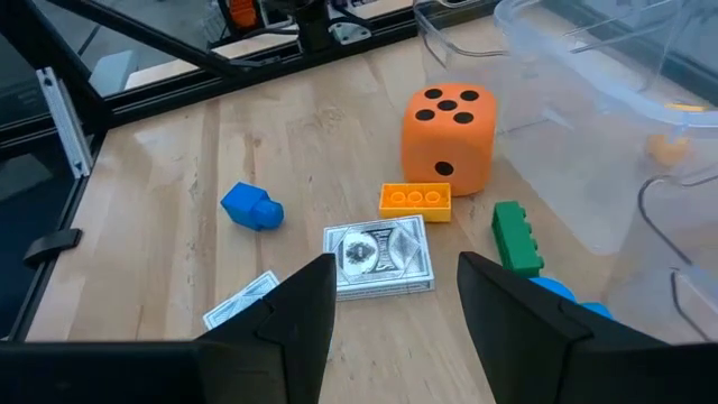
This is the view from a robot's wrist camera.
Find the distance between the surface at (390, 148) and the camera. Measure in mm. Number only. 419
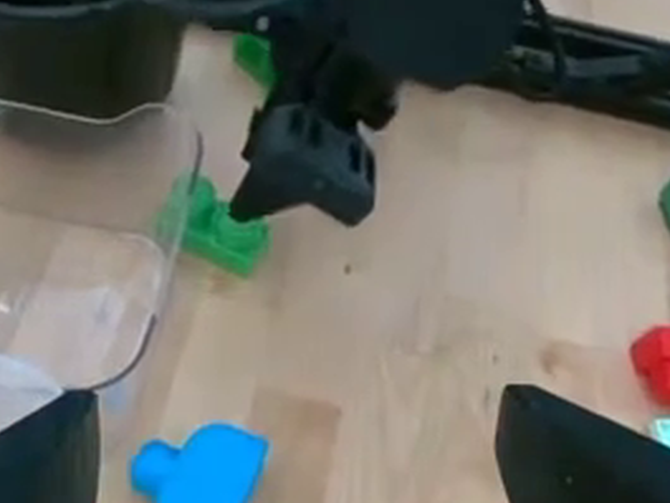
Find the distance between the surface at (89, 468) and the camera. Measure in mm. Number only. 95
